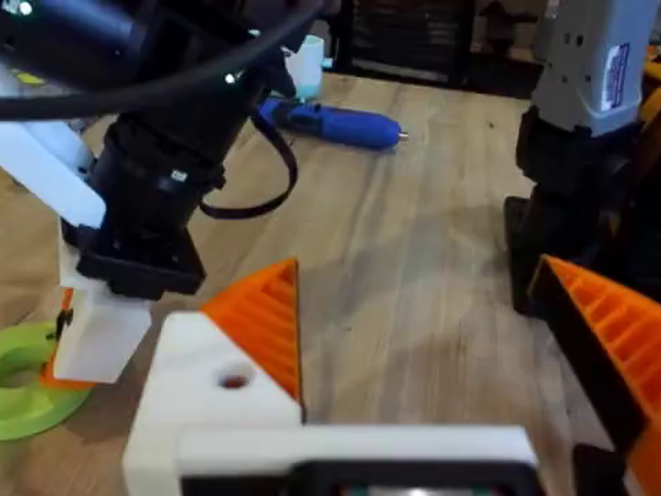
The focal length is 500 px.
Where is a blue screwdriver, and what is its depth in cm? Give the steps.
Location: (354, 128)
Edges: (330, 141), (336, 107)
Size in pixels = √((336 - 330)² + (141 - 107)²) = 35 px
Actual size ≈ 4.6 cm
Distance = focal length × actual size / size in pixels = 500 × 4.6 / 35 = 65.7 cm
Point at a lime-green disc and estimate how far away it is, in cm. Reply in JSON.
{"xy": [3, 407], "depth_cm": 30.7}
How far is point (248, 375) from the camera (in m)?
0.126
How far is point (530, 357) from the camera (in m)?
0.390
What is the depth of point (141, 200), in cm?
24.5
